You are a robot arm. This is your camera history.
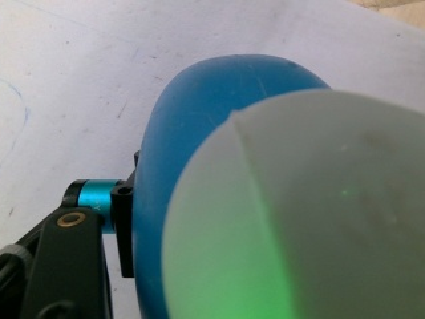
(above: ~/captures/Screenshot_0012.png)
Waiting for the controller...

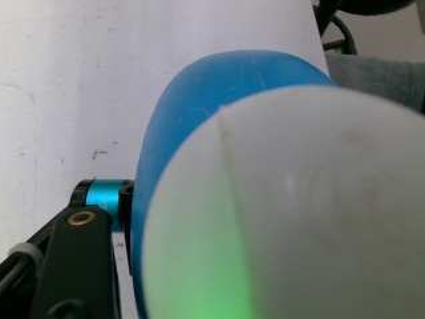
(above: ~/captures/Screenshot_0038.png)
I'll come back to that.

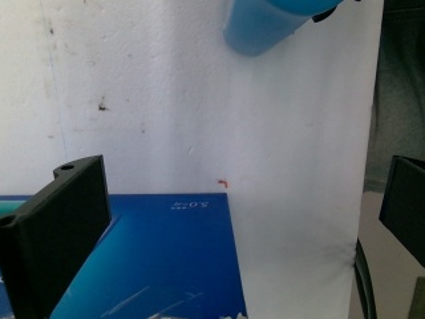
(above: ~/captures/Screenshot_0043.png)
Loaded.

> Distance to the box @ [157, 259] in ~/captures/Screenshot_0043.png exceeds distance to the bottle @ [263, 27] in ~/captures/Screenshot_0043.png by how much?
Along the optical axis, the box @ [157, 259] in ~/captures/Screenshot_0043.png is offset behind the bottle @ [263, 27] in ~/captures/Screenshot_0043.png by 1.5 inches.
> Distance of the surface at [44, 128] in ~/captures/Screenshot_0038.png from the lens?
The surface at [44, 128] in ~/captures/Screenshot_0038.png is at a depth of 11.1 inches.
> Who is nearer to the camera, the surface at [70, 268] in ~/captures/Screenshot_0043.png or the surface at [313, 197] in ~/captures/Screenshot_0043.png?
Of the surface at [70, 268] in ~/captures/Screenshot_0043.png and the surface at [313, 197] in ~/captures/Screenshot_0043.png, nearest the camera position is the surface at [70, 268] in ~/captures/Screenshot_0043.png.
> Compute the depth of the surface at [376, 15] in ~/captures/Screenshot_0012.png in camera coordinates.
The estimated depth of the surface at [376, 15] in ~/captures/Screenshot_0012.png from the camera is 10.2 inches.
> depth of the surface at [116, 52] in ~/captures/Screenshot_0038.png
Relative to the camera, the surface at [116, 52] in ~/captures/Screenshot_0038.png sits at a depth of 11.9 inches.
